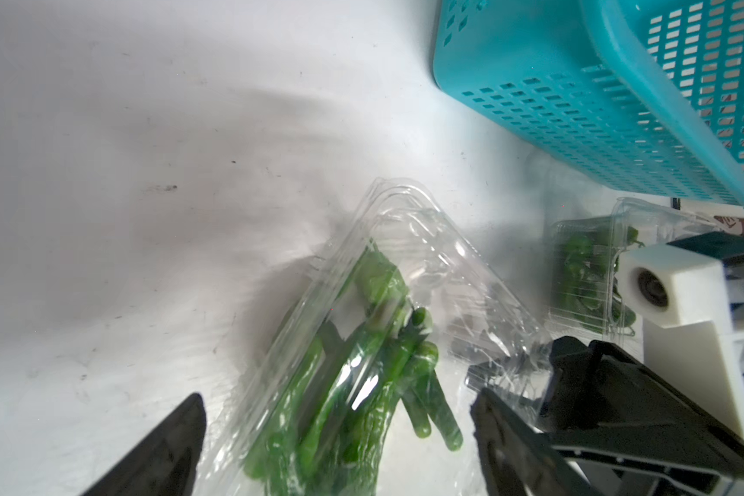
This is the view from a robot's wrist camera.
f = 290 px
**Question:** to point at the turquoise basket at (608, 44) how must the gripper move in left right and up down
Use metres. Reply in plain English.
**Answer:** Getting the TCP in line with the turquoise basket takes 0.090 m right and 0.099 m up.

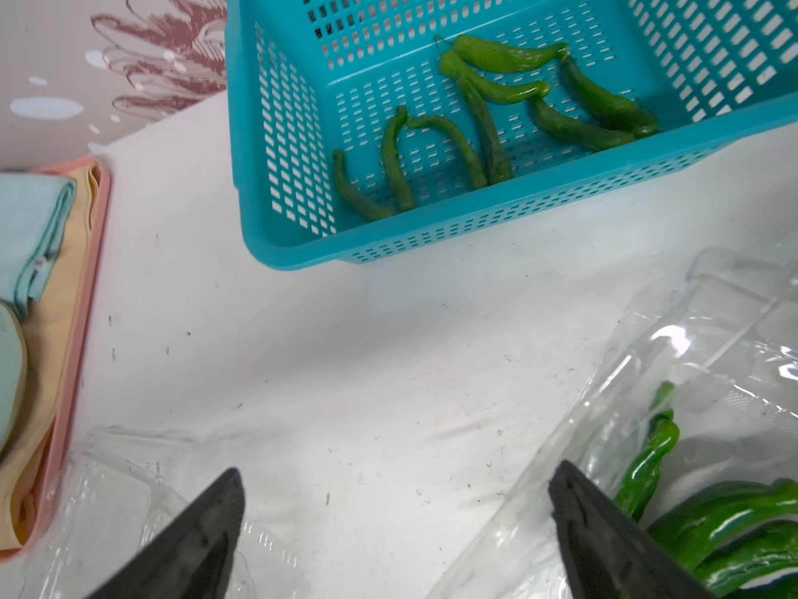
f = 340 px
**Question:** to point at the pepper at (440, 123) how must the gripper move in left right and up down
Use metres. Reply in plain English.
**Answer:** Getting the TCP in line with the pepper at (440, 123) takes 0.043 m right and 0.080 m up.

